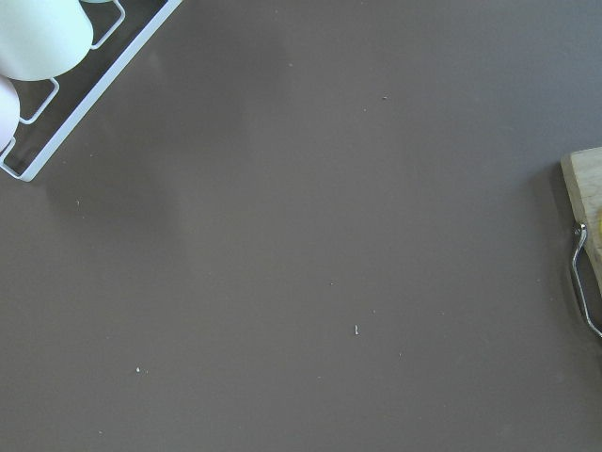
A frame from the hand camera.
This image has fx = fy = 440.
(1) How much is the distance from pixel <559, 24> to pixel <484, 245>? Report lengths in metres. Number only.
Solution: 0.220
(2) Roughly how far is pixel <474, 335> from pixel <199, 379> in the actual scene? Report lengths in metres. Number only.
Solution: 0.237
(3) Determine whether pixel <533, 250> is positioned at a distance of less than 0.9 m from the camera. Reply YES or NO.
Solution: YES
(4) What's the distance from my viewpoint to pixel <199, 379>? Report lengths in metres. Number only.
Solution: 0.368
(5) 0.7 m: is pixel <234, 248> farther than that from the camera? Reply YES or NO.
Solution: NO
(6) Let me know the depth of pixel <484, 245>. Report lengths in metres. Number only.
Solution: 0.384
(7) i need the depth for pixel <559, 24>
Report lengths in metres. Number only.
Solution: 0.405
